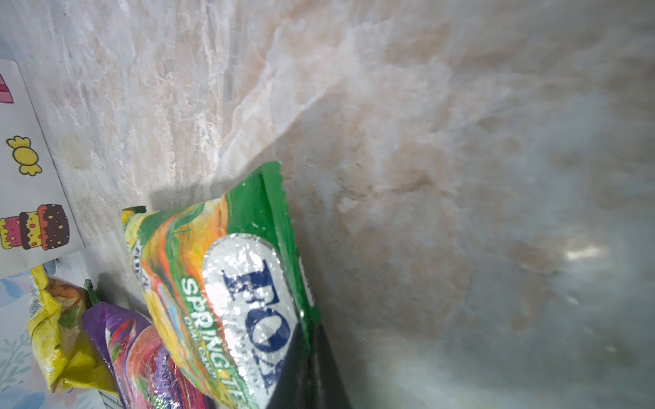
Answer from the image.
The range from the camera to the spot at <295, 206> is 4.1 inches.
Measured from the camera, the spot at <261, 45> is 3.6 inches away.
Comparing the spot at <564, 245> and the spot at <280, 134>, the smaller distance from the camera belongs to the spot at <564, 245>.
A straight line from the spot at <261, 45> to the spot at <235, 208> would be 2.4 inches long.
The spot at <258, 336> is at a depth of 3.5 inches.
